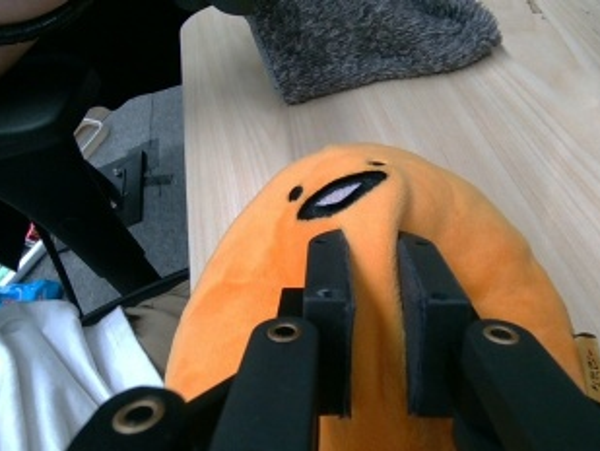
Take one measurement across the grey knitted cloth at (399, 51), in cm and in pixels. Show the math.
True size: about 14.6 cm
Opposite edges: (261, 51), (490, 51)
Size in pixels = 490 - 261 = 229 px
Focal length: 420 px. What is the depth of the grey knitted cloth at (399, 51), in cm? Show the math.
Depth = focal length * true size / size in pixels = 420 * 14.6 / 229 = 26.8 cm
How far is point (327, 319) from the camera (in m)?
0.073
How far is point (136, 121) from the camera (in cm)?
156.0
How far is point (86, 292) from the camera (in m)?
1.162
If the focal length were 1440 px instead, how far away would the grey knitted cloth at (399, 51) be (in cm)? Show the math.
Depth = focal length * true size / size in pixels = 1440 * 14.6 / 229 = 91.8 cm
